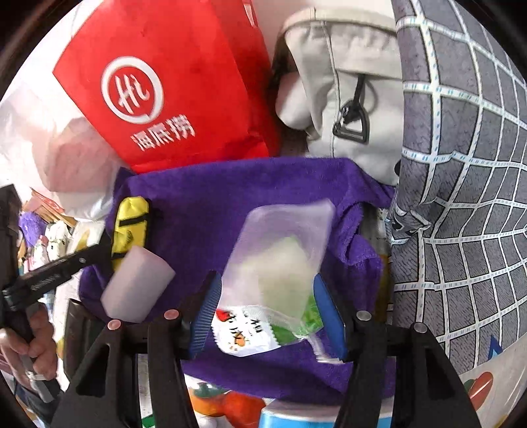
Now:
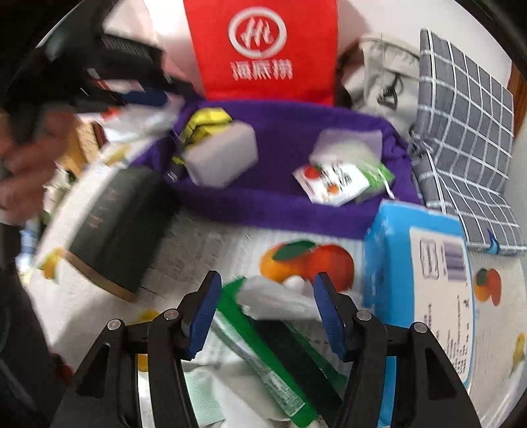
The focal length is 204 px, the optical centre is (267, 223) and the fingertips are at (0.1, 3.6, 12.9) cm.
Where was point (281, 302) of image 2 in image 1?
out of view
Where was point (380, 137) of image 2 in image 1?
[328, 215]
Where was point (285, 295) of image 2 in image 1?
out of view
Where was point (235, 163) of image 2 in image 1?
[145, 296]
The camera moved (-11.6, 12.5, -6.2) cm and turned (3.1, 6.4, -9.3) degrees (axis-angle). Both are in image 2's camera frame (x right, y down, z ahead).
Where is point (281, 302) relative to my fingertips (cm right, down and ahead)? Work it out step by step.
In image 1: out of view, so can't triangulate
Estimated depth ~ 13.0 cm
Right of the camera ~ 0.9 cm
Down from the camera ~ 5.3 cm
From the fingertips = (right, down, depth) - fingertips = (0.9, 5.3, 13.0) - (0.1, 3.6, 12.9) = (0.8, 1.7, 0.1) cm
Between the fingers? maybe
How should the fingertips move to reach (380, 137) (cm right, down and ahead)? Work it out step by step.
In image 1: (328, 215)
Lens distortion: too large to triangulate
Estimated depth ~ 21.6 cm
Right of the camera ~ 14.5 cm
Down from the camera ~ -11.1 cm
From the fingertips = (right, down, depth) - fingertips = (14.5, -11.1, 21.6) - (0.1, 3.6, 12.9) = (14.4, -14.7, 8.7) cm
Between the fingers? no
